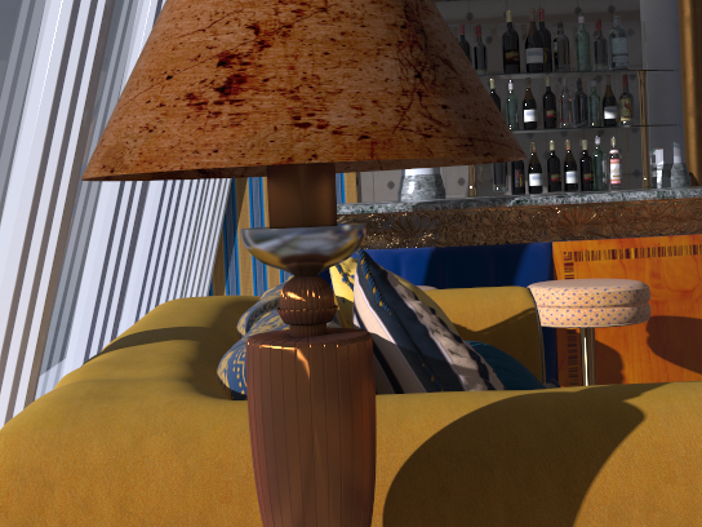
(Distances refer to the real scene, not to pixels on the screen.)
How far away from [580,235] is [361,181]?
21.9 feet

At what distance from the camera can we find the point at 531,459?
4.36 ft

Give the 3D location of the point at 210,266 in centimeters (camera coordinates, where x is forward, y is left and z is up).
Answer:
(1058, 130, -3)

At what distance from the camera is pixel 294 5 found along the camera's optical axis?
100 cm

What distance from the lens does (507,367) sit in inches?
82.1

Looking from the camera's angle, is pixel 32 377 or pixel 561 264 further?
pixel 561 264

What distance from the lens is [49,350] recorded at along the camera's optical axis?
20.2 m

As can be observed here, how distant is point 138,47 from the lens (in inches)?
204

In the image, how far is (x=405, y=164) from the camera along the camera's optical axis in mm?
1347

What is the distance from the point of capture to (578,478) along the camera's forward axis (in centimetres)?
132

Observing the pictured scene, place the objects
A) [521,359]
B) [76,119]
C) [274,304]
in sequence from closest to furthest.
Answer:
[274,304] < [521,359] < [76,119]

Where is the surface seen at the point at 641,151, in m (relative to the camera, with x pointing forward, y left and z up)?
(5.54, -1.38, 0.53)

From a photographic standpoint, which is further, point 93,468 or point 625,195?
point 625,195

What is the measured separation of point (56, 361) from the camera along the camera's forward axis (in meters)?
20.3

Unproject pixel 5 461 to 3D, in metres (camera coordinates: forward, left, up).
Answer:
(1.32, 0.40, -0.23)

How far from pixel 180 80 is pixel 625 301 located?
108 inches

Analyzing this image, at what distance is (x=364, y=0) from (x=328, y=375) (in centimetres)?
36

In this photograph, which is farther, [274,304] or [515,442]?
[274,304]

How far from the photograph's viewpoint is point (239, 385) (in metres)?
1.63

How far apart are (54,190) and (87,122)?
213mm

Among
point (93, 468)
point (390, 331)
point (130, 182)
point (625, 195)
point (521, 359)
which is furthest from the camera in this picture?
point (130, 182)

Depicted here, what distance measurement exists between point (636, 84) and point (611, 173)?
48cm

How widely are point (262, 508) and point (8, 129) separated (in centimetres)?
1974
